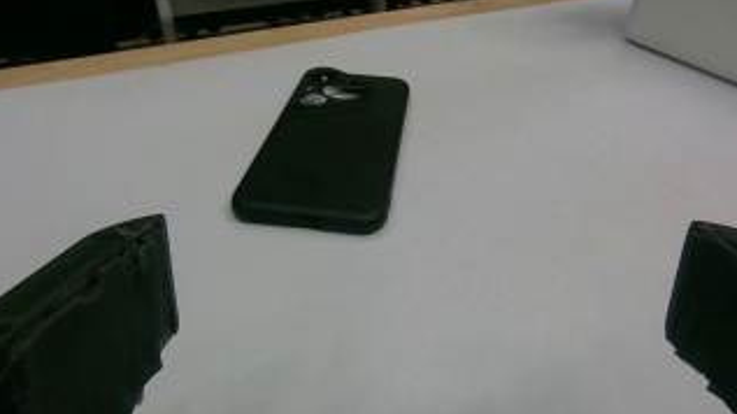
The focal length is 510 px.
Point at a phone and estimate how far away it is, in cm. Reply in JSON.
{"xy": [317, 180], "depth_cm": 26.2}
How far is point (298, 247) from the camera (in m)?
0.237
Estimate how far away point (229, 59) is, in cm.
40.4
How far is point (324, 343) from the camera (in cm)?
19.6
